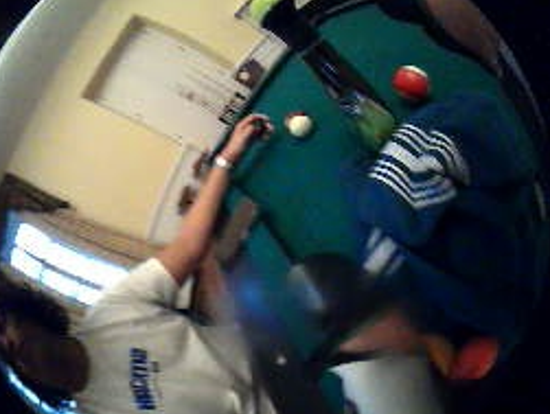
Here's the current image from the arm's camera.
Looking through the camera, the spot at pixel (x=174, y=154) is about 2.48 metres away.
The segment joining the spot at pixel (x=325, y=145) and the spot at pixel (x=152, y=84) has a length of 3.32 metres.
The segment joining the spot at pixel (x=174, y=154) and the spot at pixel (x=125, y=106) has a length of 1.23 metres.
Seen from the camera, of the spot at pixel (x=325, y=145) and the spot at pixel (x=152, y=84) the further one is the spot at pixel (x=152, y=84).
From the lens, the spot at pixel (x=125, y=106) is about 1.87 metres away.
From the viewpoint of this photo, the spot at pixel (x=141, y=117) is 2.07 metres away.
